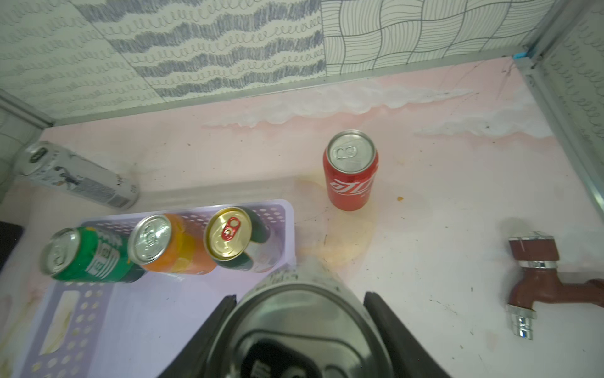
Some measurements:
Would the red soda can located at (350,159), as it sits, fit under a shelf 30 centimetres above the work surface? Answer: Yes
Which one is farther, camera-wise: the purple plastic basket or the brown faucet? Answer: purple plastic basket
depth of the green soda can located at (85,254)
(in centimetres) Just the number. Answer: 26.4
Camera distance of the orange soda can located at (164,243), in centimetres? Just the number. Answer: 23.8
